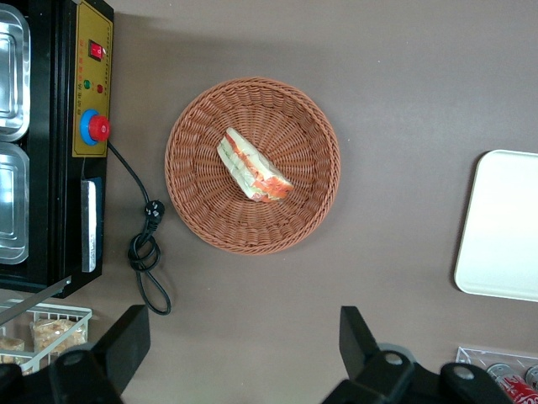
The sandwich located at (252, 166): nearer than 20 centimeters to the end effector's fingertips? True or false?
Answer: false
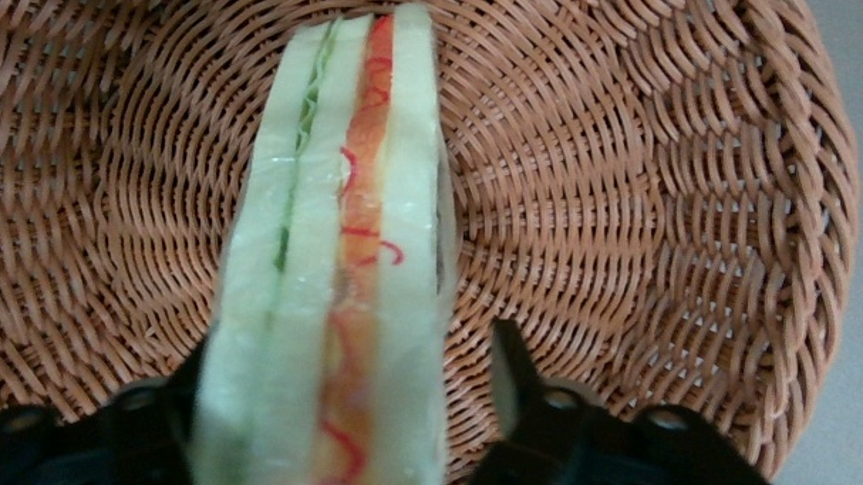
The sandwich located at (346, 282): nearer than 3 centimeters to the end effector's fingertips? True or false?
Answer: false
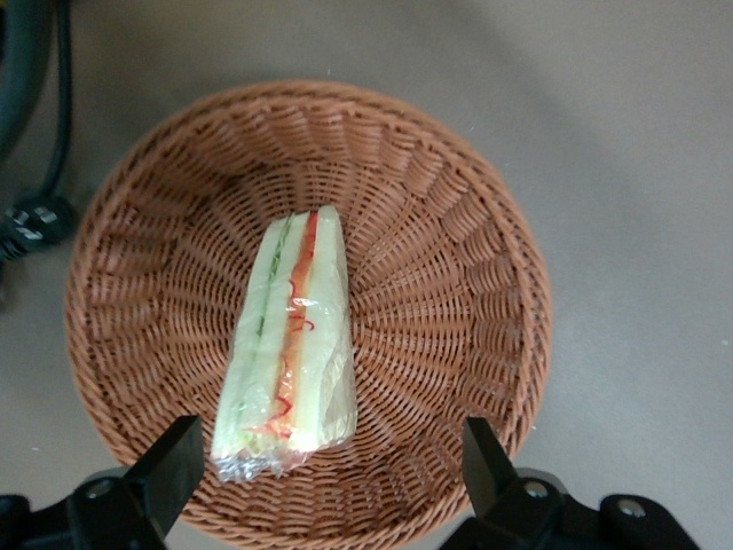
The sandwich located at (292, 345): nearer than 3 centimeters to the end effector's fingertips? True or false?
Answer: false
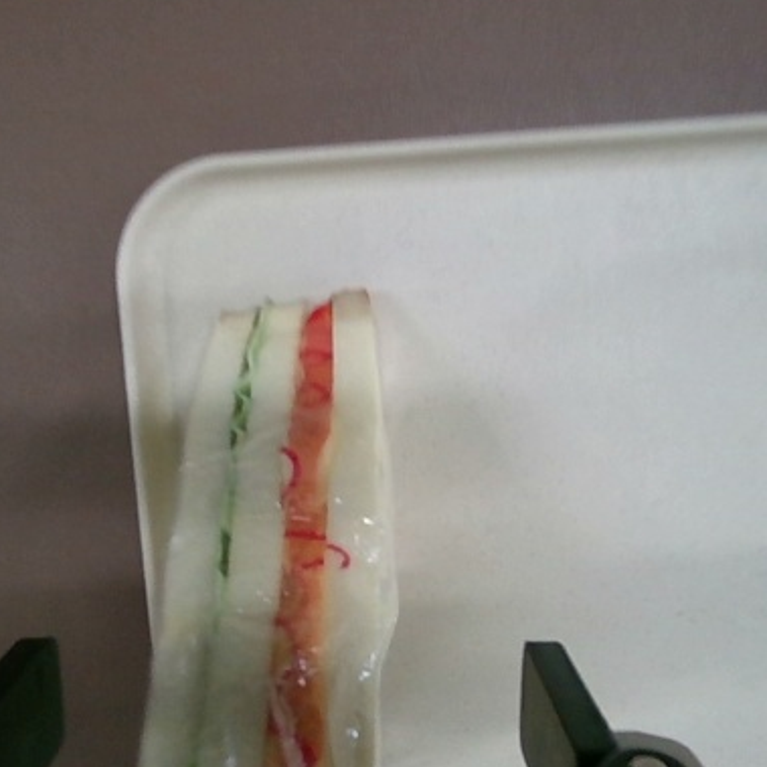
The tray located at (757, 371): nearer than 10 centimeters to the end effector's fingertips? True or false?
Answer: false
